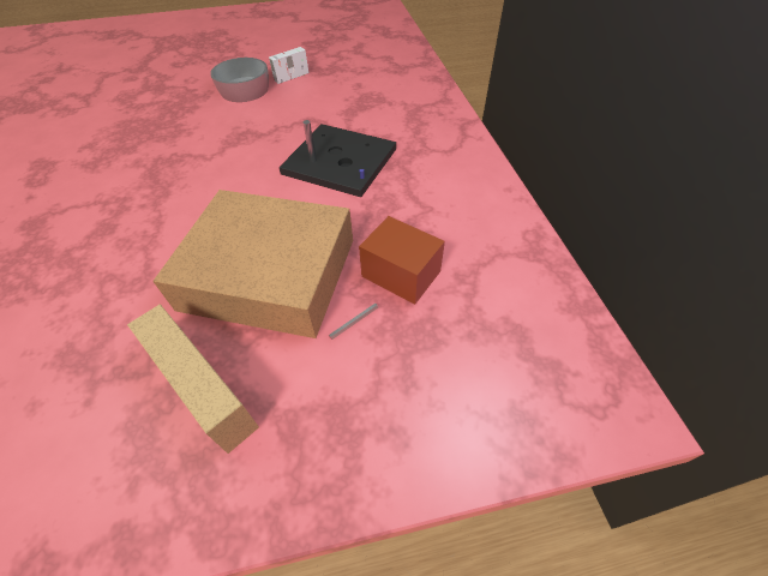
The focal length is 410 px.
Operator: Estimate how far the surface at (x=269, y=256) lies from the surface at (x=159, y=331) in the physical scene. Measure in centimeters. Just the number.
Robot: 12.1
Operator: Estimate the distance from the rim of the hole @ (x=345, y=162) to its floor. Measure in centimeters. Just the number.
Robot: 0.9
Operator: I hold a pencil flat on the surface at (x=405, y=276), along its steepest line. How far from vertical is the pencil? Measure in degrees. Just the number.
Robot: 1
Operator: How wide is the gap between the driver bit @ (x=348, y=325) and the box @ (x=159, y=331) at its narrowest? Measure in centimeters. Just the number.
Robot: 10.2
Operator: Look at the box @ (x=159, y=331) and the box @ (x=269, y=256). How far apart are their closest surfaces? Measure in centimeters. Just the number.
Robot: 2.3
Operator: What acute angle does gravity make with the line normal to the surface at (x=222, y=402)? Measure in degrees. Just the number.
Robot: 0
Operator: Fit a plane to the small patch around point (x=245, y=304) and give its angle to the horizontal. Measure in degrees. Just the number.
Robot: 89
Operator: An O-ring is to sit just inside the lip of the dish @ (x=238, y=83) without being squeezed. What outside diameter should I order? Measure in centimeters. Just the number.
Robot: 8.7
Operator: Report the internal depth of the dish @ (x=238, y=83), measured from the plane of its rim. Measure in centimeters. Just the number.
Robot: 3.0
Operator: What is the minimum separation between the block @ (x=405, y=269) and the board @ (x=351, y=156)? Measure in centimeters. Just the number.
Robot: 9.7
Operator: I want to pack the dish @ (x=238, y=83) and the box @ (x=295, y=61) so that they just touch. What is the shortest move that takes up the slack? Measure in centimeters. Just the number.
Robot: 1.0
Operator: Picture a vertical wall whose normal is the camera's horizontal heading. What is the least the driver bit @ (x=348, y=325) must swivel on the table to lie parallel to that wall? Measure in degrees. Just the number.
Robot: 40
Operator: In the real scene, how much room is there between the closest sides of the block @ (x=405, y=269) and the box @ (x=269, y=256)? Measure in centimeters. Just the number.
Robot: 2.4
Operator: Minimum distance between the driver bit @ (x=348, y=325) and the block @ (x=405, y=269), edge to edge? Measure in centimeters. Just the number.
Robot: 2.4
